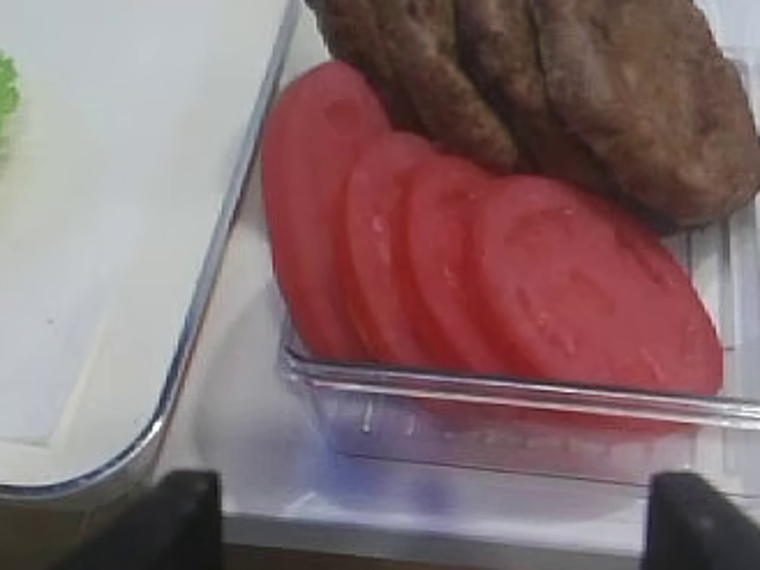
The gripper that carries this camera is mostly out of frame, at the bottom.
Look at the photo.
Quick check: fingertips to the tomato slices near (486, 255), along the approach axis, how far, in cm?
~16.2 centimeters.
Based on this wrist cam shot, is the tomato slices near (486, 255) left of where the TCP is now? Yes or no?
No.
